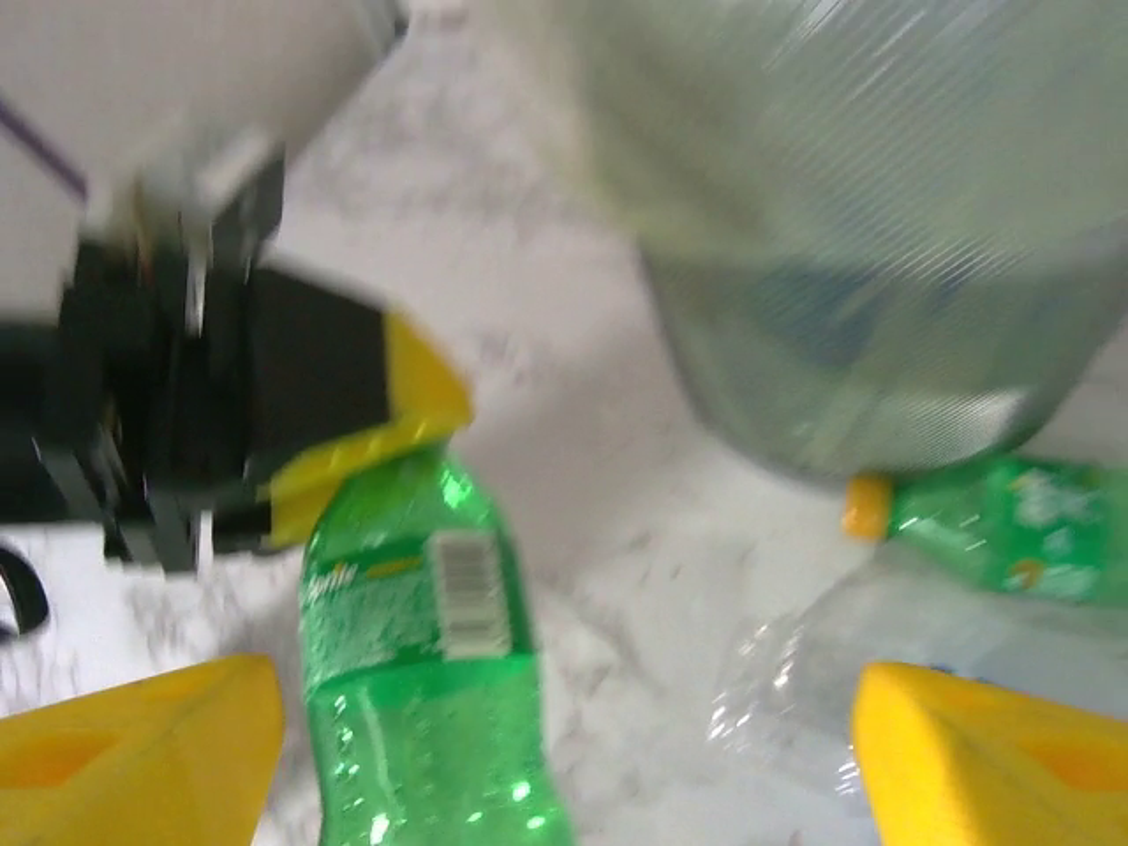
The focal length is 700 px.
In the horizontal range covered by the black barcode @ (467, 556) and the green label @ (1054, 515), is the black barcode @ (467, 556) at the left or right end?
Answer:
Left.
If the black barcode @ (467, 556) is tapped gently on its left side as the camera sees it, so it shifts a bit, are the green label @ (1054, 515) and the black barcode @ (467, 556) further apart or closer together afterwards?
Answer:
Closer together.
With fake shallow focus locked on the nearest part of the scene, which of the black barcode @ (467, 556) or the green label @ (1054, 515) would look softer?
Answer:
The green label.
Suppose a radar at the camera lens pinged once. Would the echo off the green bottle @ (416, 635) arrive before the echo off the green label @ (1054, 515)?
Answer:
Yes.
